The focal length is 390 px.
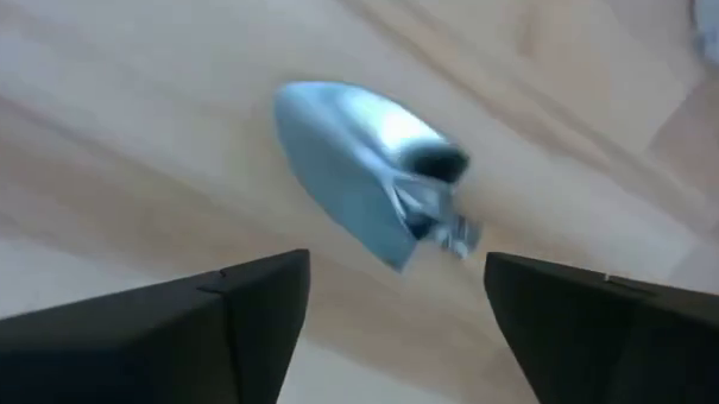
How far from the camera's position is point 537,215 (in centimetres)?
14.4

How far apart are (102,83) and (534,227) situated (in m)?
0.154

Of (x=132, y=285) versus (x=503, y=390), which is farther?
(x=503, y=390)

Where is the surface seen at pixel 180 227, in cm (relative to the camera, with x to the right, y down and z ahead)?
(-6.1, 0.9, 13.2)

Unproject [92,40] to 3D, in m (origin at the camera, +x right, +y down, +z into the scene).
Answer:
(-0.077, -0.046, 0.110)

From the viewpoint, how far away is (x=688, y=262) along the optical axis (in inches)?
6.29

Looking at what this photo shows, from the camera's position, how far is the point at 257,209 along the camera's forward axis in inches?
5.21

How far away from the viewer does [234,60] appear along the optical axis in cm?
11.6

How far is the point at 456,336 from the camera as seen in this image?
6.30 inches

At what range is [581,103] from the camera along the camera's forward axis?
131 mm

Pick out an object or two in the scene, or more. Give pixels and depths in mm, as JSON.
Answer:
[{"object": "trowel", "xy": [363, 169], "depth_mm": 129}]

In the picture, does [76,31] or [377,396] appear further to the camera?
[377,396]

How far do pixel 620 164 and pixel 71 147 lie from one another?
0.188 metres

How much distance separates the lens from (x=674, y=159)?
0.467ft

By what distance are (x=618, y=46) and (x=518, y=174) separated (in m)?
0.052

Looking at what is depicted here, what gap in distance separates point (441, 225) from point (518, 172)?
0.034m

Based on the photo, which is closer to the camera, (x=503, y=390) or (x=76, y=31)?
(x=76, y=31)

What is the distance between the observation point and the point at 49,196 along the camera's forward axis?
0.406ft
